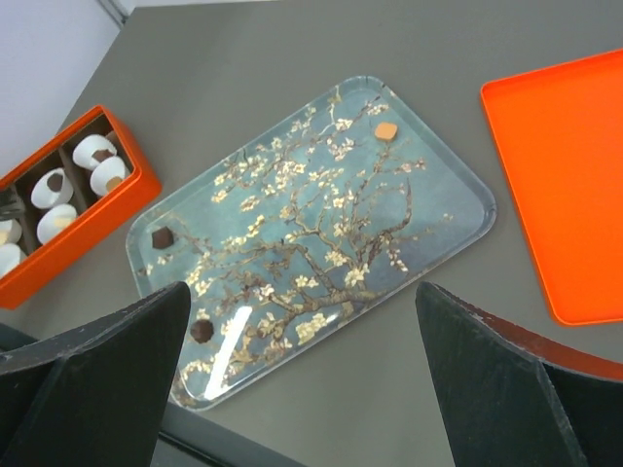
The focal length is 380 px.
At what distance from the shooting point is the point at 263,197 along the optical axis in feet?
1.771

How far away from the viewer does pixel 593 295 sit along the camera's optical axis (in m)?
0.383

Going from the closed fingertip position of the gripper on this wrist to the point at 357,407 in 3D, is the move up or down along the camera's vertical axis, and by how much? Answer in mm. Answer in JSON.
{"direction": "down", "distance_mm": 162}

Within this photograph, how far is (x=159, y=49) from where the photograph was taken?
2.517 feet

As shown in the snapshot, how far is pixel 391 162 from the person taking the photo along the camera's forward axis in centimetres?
50.3

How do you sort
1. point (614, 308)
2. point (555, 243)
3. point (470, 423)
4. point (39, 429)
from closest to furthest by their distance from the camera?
point (39, 429)
point (470, 423)
point (614, 308)
point (555, 243)

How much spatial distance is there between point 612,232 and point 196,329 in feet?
1.599

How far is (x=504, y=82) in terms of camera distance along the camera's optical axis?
19.53 inches

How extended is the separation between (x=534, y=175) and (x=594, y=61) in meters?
0.176

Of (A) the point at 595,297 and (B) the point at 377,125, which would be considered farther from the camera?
(B) the point at 377,125

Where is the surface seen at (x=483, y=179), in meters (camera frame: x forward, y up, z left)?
(0.463, 0.070, -0.210)

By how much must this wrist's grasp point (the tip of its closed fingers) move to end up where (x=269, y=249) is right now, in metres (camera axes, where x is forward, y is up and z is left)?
(0.355, 0.003, 0.052)

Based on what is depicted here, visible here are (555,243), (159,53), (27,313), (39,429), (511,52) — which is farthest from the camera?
(159,53)

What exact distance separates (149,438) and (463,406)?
9.1 centimetres

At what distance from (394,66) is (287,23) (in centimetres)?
23.8

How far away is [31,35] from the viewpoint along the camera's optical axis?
0.743 meters

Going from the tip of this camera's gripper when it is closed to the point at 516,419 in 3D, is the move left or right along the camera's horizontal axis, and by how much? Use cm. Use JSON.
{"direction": "right", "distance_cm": 4.6}

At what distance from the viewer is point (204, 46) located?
2.381ft

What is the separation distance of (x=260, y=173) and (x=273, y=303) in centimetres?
19.7

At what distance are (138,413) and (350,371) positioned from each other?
34.4 centimetres

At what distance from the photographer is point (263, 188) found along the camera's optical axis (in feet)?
1.795

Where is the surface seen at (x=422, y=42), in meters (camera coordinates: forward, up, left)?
(0.575, 0.296, -0.170)

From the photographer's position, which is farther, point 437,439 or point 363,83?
point 363,83

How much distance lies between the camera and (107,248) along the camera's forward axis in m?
0.596

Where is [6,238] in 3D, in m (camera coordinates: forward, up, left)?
(0.628, -0.003, 0.509)

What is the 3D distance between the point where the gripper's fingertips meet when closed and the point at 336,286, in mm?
314

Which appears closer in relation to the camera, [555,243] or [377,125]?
[555,243]
